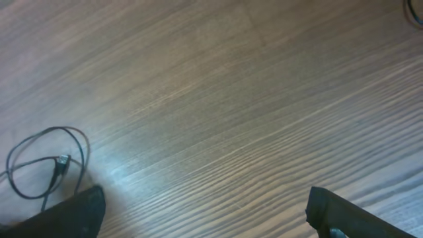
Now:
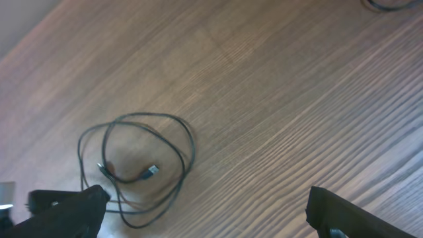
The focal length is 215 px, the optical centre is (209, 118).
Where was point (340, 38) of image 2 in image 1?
[376, 45]
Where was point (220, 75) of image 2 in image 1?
[251, 55]
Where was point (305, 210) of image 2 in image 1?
[306, 200]
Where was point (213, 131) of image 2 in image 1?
[233, 106]
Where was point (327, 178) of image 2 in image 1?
[335, 174]
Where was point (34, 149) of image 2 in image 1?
[48, 87]
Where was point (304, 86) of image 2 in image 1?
[331, 83]
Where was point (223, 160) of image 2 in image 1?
[237, 136]
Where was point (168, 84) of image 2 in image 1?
[197, 53]
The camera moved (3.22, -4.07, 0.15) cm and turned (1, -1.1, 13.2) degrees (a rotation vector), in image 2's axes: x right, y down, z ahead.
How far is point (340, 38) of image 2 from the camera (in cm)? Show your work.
In image 1: (376, 45)
Lens distortion: small
Without the rotation = (376, 45) rotated by (-1, 1.1, -13.2) degrees = (360, 11)
Parallax in y = 11 - 38 = -27 px
Pixels from centre = 11 - 118 = -107 px
Depth = (focal length * move down - pixels from centre * move ahead) / parallax = (215 * (-4.07) - (-107) * 0.15) / (-27) = (-875.05 - (-16.05)) / (-27) = -859 / (-27) = 31.8 cm
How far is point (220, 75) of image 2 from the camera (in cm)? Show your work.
In image 1: (251, 55)
Lens distortion: small
Without the rotation = (251, 55) rotated by (-1, 1.1, -13.2) degrees = (240, 50)
Parallax in y = 50 - 75 = -25 px
Pixels from centre = 50 - 118 = -68 px
Depth = (focal length * move down - pixels from centre * move ahead) / parallax = (215 * (-4.07) - (-68) * 0.15) / (-25) = (-875.05 - (-10.2)) / (-25) = -864.85 / (-25) = 34.6 cm
